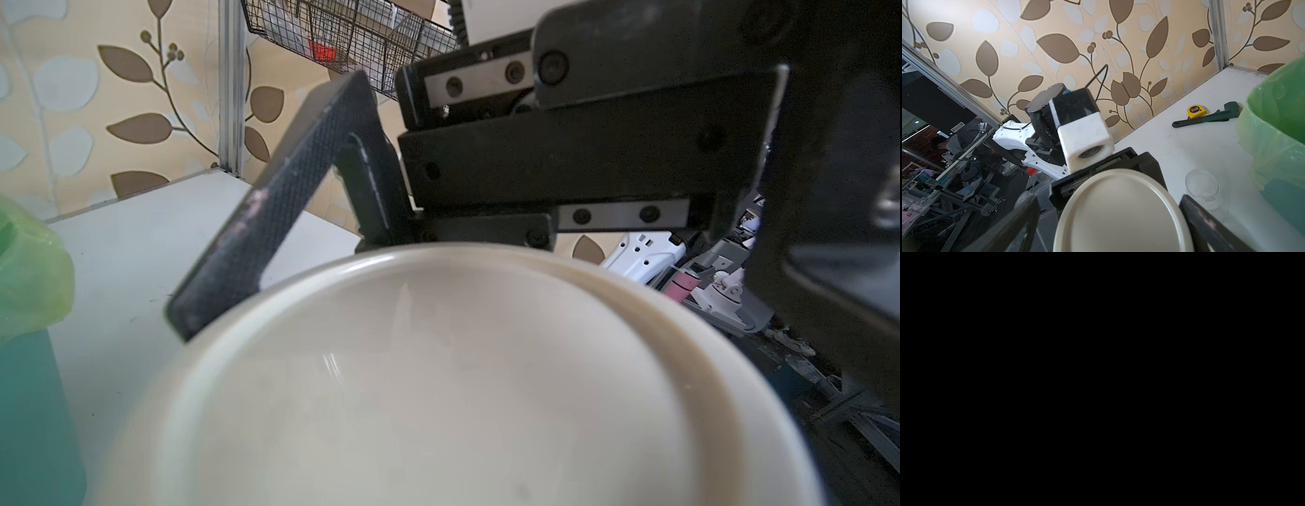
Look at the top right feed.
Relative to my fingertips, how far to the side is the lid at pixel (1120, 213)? Right 0.8 centimetres
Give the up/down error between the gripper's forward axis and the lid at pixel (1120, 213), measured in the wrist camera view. Down 0.1 centimetres
